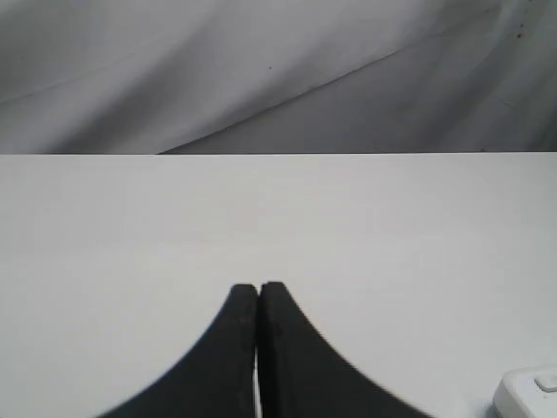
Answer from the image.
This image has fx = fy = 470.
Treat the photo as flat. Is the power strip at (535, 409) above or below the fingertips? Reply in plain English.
In the photo, the power strip at (535, 409) is below the fingertips.
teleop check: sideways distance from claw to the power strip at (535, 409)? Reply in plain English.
For the power strip at (535, 409): 16.5 cm to the right.
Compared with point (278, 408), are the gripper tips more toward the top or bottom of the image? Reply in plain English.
The gripper tips are closer to the top edge than point (278, 408).
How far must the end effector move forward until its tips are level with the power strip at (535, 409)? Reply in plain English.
I'd say 12.5 cm.
